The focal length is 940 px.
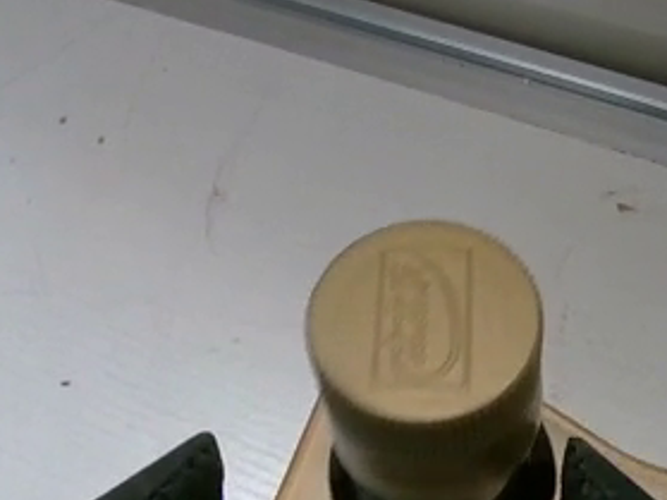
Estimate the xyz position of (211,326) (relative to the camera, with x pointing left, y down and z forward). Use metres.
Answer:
(0.037, 0.024, 0.290)

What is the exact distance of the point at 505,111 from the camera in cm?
32.7

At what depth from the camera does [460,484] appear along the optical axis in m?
0.12

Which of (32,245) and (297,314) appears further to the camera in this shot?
(32,245)

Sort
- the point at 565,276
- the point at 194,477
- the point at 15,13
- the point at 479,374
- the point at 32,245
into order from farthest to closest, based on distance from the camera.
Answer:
the point at 15,13 → the point at 32,245 → the point at 565,276 → the point at 194,477 → the point at 479,374

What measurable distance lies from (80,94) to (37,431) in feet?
0.42

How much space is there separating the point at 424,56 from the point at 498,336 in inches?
10.40

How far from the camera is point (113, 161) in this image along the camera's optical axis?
0.33 metres

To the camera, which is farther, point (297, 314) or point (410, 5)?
point (410, 5)

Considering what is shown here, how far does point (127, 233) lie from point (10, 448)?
3.07 inches

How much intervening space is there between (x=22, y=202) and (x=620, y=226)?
196mm

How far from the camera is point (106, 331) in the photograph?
0.962 ft

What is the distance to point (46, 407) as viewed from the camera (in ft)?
0.92

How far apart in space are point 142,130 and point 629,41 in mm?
180

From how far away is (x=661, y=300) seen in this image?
10.96 inches

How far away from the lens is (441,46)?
36.1 cm

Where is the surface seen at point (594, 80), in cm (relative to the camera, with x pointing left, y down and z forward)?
(-9.7, -6.2, 34.7)

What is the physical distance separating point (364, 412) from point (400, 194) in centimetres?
21.1

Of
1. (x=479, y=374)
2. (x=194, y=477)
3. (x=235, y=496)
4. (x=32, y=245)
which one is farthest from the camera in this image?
(x=32, y=245)

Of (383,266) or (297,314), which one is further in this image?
(297,314)

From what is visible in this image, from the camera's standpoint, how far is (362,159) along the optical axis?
321 mm

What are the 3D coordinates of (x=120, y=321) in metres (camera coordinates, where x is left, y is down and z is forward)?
(0.065, 0.023, 0.295)

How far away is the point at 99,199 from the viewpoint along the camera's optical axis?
32.2cm
